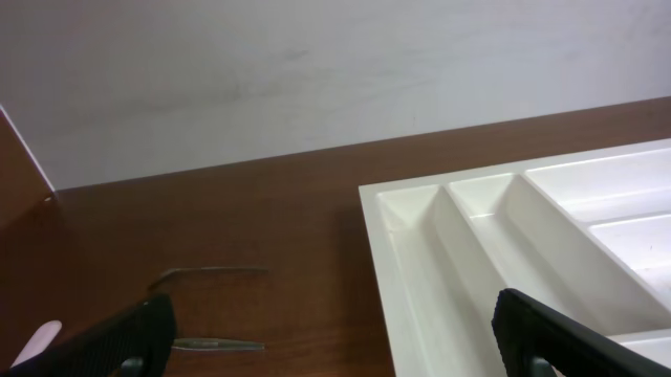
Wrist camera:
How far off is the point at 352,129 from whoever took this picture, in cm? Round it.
61 cm.
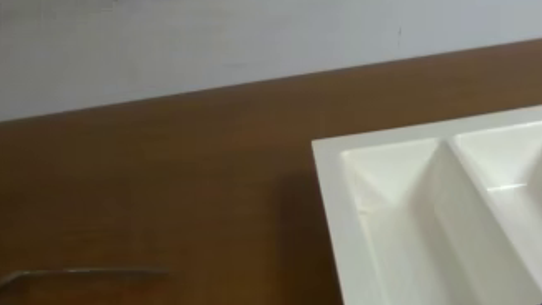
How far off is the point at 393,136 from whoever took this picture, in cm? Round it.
38 cm.
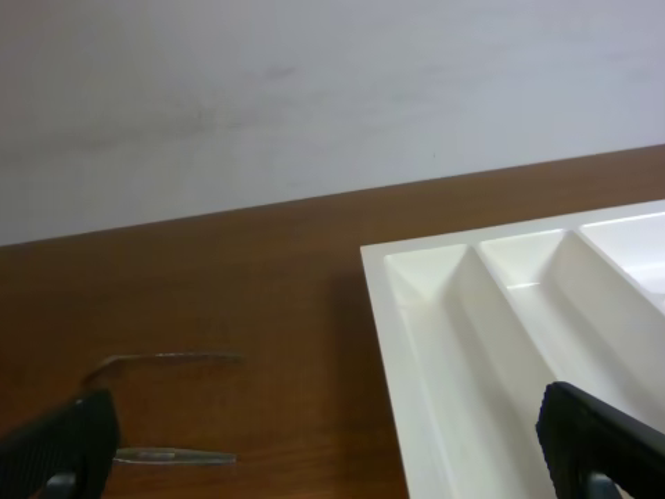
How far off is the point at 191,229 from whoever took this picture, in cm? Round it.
61 cm.
